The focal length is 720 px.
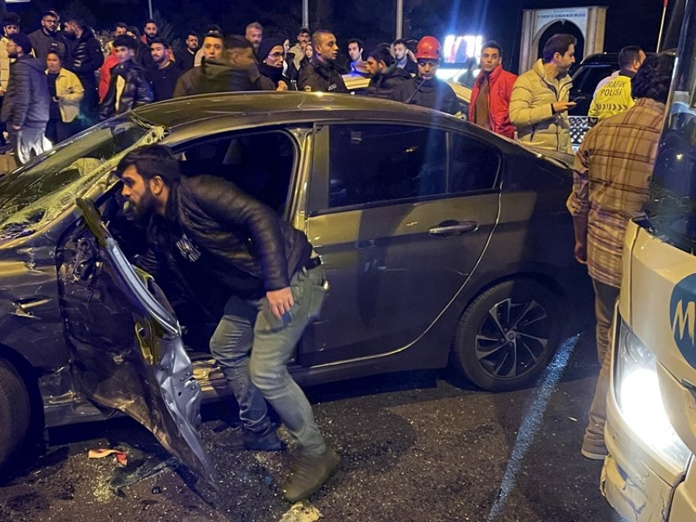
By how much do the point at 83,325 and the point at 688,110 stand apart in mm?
2445

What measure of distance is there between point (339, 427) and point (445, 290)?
2.85 feet

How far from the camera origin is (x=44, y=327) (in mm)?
2971

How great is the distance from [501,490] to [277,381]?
109cm

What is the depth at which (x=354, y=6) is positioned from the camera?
64.6ft

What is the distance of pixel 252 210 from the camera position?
8.93ft

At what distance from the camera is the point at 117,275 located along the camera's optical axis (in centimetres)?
261

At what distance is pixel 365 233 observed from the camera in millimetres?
3401

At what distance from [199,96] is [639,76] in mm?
2201

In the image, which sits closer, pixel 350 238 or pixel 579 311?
pixel 350 238

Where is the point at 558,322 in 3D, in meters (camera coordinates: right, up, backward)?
(1.16, -0.34, -3.97)

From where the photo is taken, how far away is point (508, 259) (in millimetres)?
3720

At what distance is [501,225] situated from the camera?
369cm

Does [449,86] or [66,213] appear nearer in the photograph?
[66,213]

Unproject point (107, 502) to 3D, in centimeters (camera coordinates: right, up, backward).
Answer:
(-100, -101, -302)

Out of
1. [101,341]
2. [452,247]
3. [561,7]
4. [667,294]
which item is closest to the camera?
[667,294]

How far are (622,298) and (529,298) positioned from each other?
1.45 m

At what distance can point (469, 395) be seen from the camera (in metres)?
3.95

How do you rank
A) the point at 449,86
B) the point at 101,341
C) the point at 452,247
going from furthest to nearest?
the point at 449,86 → the point at 452,247 → the point at 101,341

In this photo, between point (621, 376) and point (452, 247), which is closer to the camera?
point (621, 376)

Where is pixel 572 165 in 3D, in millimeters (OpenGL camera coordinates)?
(1293, 548, -4170)

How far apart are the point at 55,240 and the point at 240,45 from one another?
2.70 meters

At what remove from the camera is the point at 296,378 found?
3.48 metres
